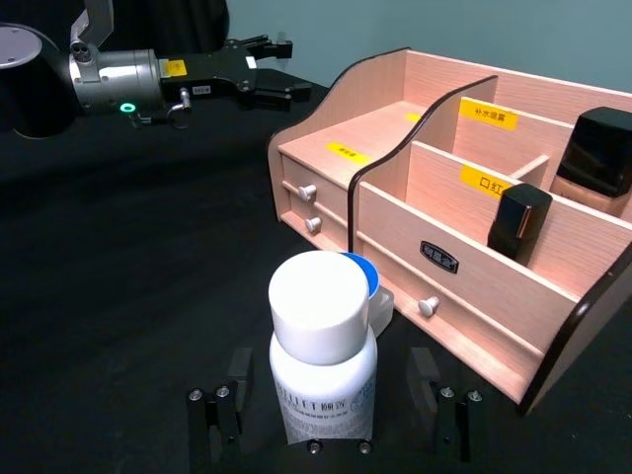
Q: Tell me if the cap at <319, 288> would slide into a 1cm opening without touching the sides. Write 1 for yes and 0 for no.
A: 0
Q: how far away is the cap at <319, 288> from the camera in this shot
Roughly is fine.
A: 13cm.
